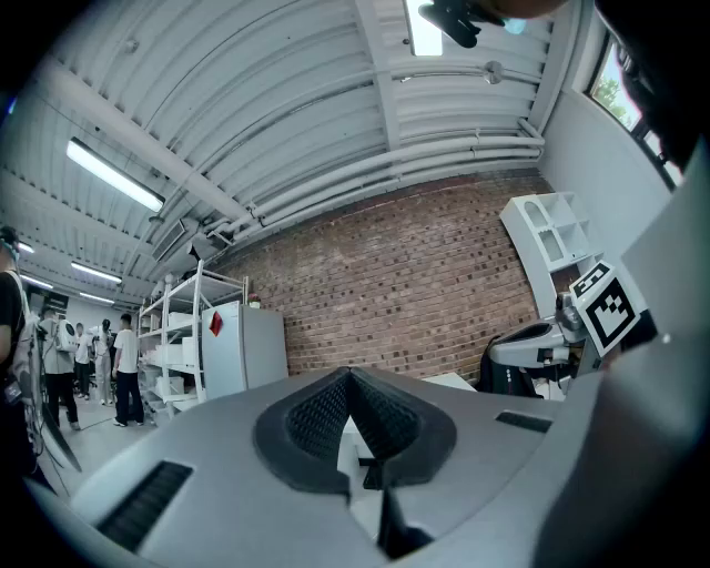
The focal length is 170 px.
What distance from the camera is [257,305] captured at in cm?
133.6

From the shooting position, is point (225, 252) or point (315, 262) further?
point (225, 252)

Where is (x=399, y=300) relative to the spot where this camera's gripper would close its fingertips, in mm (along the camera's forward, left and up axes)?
(1270, -381, -92)

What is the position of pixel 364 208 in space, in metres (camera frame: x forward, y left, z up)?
(1.713, -0.116, 0.806)

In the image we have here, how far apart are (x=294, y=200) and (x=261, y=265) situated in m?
0.884

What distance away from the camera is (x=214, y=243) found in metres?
1.881

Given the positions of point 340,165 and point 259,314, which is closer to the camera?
point 259,314

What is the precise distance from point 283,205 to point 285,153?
0.553m

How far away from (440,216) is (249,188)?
2.156 meters

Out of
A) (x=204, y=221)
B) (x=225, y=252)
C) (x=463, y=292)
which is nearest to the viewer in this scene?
(x=463, y=292)

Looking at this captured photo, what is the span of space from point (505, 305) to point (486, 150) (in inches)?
61.90

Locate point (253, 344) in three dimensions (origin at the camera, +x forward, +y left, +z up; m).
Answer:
(1.115, 0.753, -0.465)

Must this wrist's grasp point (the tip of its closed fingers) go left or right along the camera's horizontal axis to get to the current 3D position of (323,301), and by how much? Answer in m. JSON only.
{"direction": "left", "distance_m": 0.294}

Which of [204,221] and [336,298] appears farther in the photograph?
[204,221]

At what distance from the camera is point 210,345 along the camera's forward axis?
3.447 ft

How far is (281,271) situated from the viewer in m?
1.798

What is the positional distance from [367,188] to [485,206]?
1.223 m

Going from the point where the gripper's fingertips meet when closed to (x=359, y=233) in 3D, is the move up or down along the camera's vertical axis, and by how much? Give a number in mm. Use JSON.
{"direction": "up", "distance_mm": 549}

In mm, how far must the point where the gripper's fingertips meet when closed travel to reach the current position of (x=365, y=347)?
1344

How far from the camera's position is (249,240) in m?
2.106

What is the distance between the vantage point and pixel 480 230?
1325 mm

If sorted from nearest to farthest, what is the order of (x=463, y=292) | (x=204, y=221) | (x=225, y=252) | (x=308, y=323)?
(x=463, y=292), (x=308, y=323), (x=204, y=221), (x=225, y=252)

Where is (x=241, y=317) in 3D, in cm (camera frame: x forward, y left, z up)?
(106.5, 80.7, -25.2)

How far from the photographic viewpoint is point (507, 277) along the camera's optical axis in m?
1.163

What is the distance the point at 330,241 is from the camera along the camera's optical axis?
1714mm

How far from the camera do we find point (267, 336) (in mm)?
1289

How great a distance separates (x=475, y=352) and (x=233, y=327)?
6.023 feet
